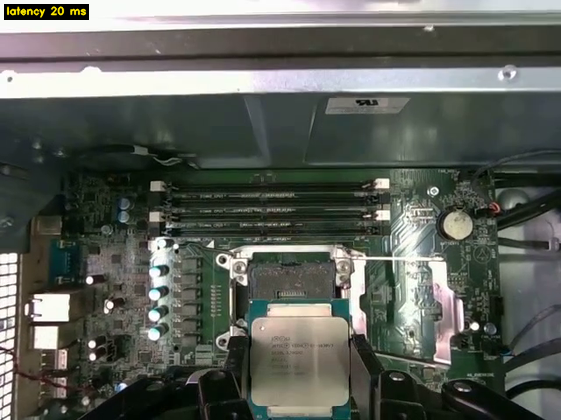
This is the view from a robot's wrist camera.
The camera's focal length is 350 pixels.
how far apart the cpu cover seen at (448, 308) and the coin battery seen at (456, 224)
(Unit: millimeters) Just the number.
69

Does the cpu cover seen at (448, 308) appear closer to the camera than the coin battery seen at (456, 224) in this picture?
Yep

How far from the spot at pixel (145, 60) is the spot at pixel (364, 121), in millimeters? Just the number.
94

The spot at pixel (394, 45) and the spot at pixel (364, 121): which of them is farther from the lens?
spot at pixel (364, 121)

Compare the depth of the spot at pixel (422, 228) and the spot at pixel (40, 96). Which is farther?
spot at pixel (422, 228)

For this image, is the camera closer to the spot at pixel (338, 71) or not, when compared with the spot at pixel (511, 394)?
Yep

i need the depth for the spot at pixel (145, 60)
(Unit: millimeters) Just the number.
96

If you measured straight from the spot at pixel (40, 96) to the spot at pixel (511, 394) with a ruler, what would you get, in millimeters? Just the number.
308

